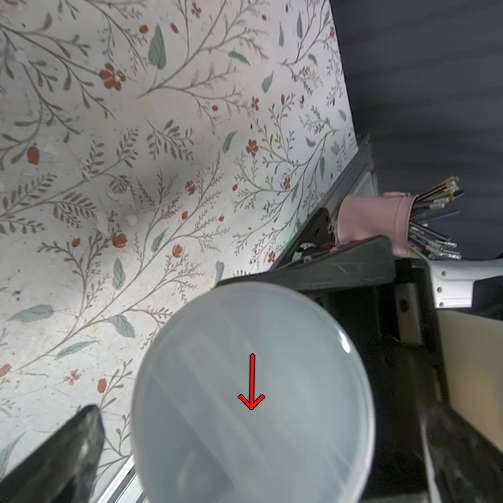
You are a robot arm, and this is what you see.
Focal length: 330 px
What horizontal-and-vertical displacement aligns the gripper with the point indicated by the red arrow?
left 0.003 metres, up 0.001 metres

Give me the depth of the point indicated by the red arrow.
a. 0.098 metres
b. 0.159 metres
a

